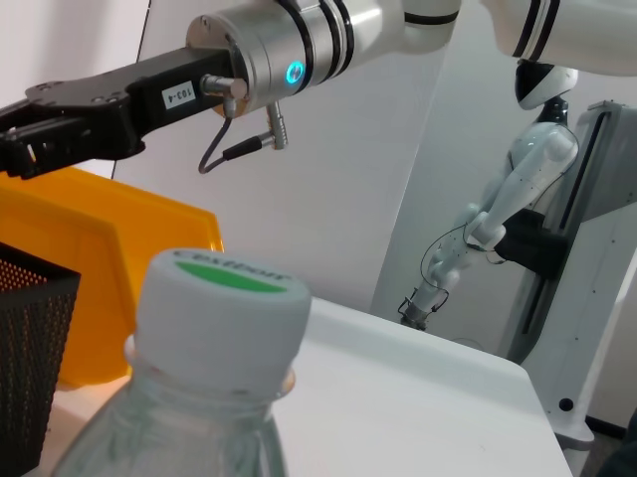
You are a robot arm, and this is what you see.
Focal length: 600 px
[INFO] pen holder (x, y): x=25, y=349
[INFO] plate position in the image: Not in the image
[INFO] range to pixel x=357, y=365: 59.5 cm
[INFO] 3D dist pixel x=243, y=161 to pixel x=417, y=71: 26.0 cm
